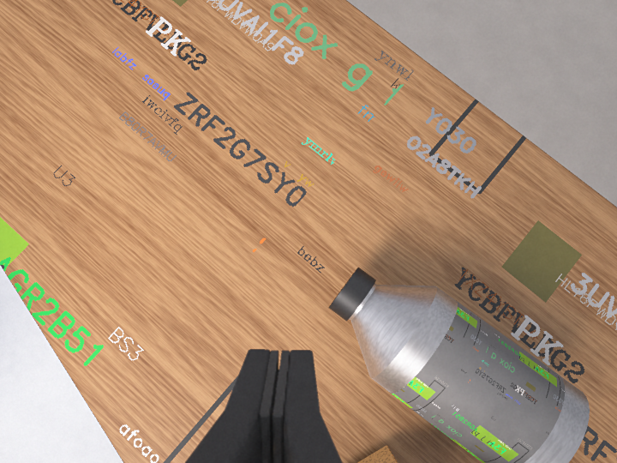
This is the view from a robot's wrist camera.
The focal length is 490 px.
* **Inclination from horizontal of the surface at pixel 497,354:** 31 degrees
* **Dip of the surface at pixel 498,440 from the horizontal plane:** 35 degrees
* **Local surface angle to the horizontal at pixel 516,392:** 10 degrees
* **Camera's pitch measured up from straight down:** 11 degrees
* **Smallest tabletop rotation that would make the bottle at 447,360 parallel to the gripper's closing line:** 36 degrees
